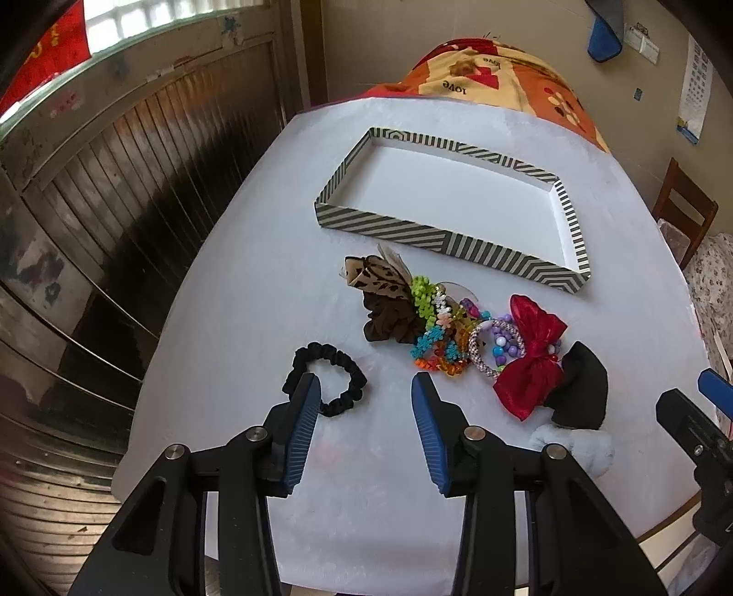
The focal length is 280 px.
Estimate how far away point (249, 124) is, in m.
0.488
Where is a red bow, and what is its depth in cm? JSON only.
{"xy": [522, 385], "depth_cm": 20.3}
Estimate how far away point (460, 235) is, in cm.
26.9
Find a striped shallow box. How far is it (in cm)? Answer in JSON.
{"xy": [487, 253], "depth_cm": 27.7}
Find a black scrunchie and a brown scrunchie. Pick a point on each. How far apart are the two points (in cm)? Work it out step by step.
Black scrunchie: pixel (314, 352), depth ≈ 23.7 cm
Brown scrunchie: pixel (393, 317), depth ≈ 23.0 cm
Gap across the image ≈ 7.3 cm
Depth gap = 23.7 - 23.0 = 0.7 cm
Straight-line distance = sqrt(gap across the image^2 + depth gap^2) = sqrt(7.3^2 + 0.7^2) = 7.3 cm
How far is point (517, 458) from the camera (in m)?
0.068
